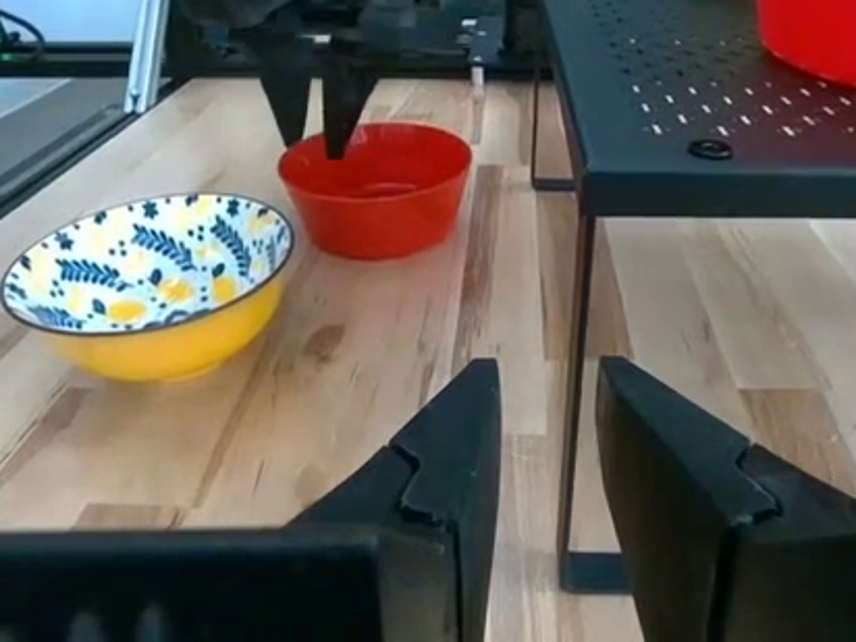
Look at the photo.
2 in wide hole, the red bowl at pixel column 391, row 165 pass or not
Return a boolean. False
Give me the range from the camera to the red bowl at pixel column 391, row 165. It's roughly 46.5 cm from the lens.
